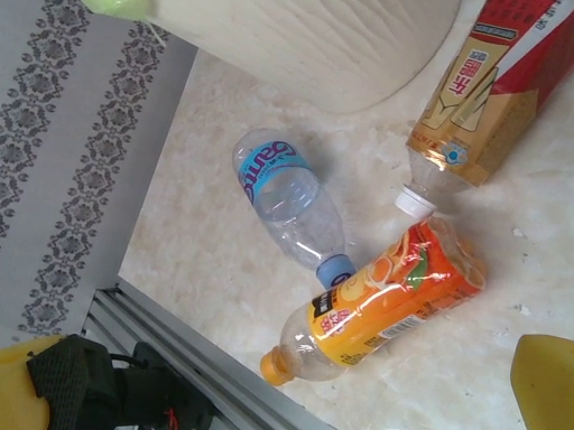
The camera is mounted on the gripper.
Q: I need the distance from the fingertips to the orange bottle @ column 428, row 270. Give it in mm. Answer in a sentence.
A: Distance from the claw tips to the orange bottle @ column 428, row 270 is estimated at 217 mm.
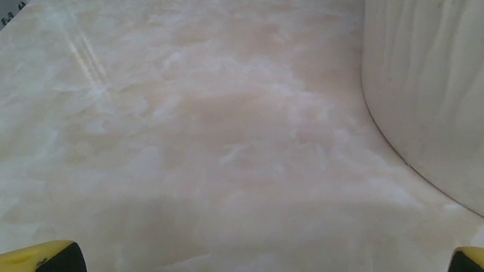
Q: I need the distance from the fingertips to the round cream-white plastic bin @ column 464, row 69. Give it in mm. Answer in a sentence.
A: Distance from the claw tips to the round cream-white plastic bin @ column 464, row 69 is estimated at 95 mm.
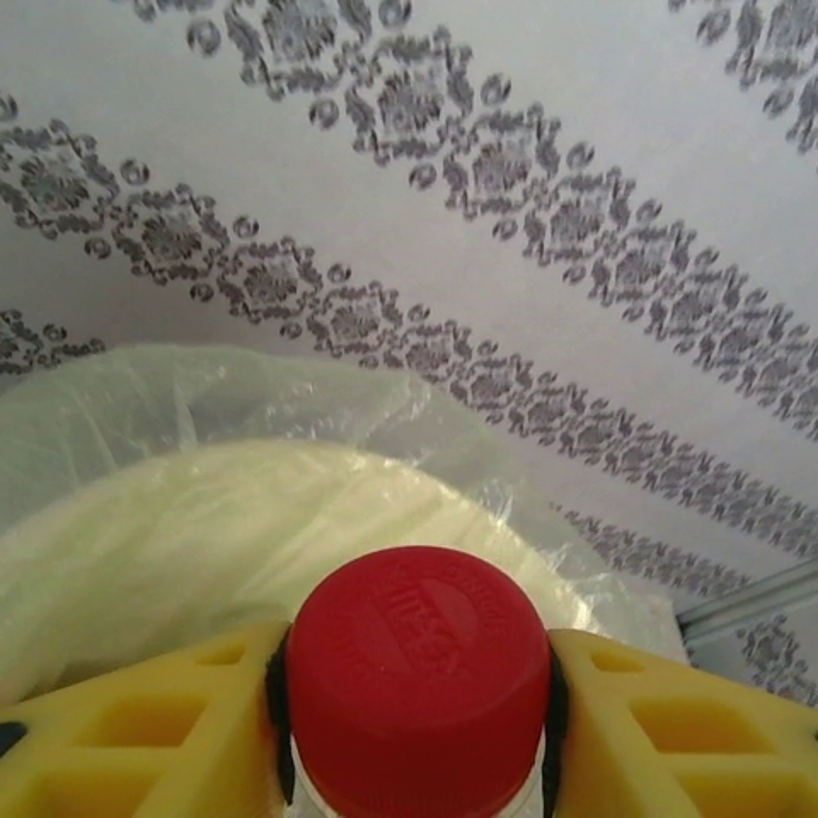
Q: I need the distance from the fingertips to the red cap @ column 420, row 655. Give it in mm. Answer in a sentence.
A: Distance from the claw tips to the red cap @ column 420, row 655 is estimated at 18 mm.
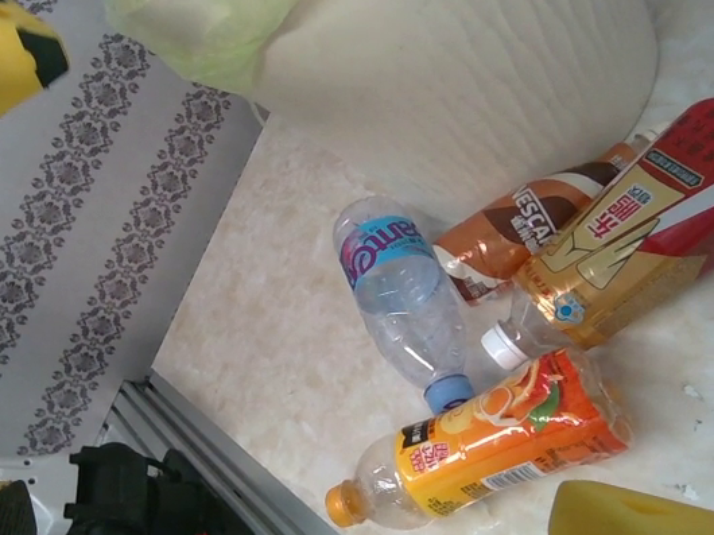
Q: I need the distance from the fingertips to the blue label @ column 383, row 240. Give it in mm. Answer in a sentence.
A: Distance from the claw tips to the blue label @ column 383, row 240 is estimated at 343 mm.
